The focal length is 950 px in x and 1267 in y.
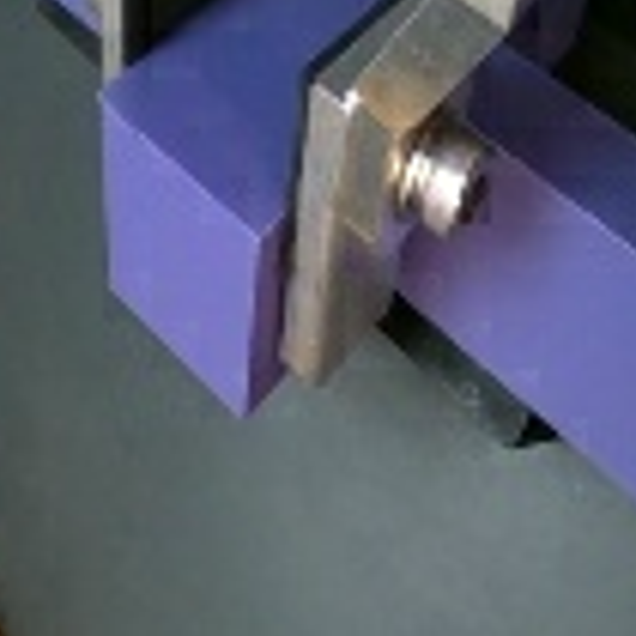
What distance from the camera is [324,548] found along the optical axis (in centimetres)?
22.8

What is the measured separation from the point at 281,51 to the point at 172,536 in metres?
0.117

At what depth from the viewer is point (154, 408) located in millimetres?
246

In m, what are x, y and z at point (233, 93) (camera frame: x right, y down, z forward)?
(-0.014, -0.026, 0.150)

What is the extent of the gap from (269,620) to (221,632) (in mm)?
14

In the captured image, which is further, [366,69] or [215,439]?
[215,439]

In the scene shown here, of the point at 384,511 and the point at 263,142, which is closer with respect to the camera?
the point at 263,142

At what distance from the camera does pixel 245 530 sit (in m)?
0.235

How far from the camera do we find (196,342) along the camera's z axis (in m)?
0.154

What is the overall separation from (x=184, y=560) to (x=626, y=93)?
13.0 centimetres

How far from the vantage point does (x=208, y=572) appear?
238 millimetres

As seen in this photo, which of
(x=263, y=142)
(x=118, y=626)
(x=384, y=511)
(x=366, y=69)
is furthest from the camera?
(x=118, y=626)

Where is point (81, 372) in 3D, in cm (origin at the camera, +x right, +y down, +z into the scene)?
(-6.5, 1.1, 25.4)

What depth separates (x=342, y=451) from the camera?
22.7 cm

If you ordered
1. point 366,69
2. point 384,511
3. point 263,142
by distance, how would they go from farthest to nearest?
point 384,511 → point 263,142 → point 366,69

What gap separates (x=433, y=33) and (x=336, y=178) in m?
0.019

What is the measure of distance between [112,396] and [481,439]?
97 mm

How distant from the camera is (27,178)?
26.4 cm

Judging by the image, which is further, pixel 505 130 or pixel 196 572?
pixel 196 572

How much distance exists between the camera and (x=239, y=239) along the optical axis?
0.454 ft

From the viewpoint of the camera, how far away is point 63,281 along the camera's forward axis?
258 millimetres

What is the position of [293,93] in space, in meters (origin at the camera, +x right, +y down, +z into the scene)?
(-0.004, -0.026, 0.153)

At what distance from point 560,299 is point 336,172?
4.6cm
